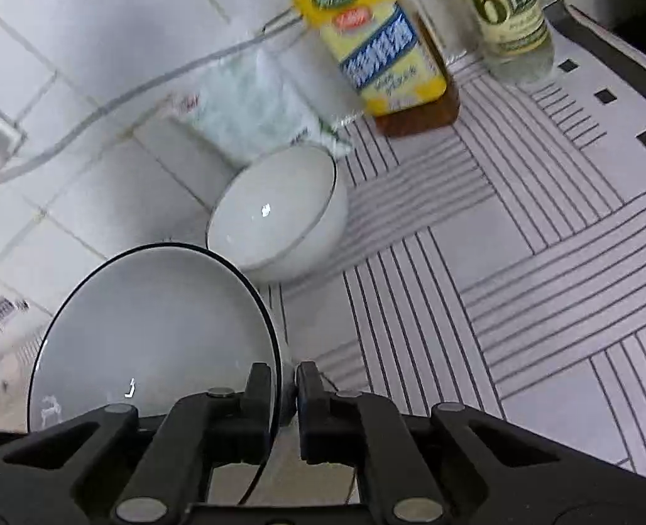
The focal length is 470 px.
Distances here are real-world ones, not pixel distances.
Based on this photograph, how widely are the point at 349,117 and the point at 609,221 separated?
274 mm

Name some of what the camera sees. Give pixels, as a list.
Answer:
- similar dark-rimmed white bowl (154, 331)

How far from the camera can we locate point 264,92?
1.201 ft

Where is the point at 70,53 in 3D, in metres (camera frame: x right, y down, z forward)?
(-0.223, -0.190, 0.343)

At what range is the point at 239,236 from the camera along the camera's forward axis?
0.374 metres

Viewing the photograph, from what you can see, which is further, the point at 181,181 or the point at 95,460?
the point at 181,181

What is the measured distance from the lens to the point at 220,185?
479mm

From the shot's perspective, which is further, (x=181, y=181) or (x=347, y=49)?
(x=181, y=181)

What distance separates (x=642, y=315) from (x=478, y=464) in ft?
0.667

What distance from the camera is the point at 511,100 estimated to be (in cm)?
34.6

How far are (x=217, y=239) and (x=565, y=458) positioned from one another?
0.325 metres

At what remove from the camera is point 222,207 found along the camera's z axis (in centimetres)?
37.6

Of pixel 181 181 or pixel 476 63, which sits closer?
pixel 476 63

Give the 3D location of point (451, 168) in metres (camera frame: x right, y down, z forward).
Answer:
(0.099, -0.072, 0.343)

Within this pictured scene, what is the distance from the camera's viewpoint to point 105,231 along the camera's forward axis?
19.39 inches

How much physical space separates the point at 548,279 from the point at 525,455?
20.2 cm

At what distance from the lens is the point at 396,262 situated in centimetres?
31.9

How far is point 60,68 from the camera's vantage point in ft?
1.152
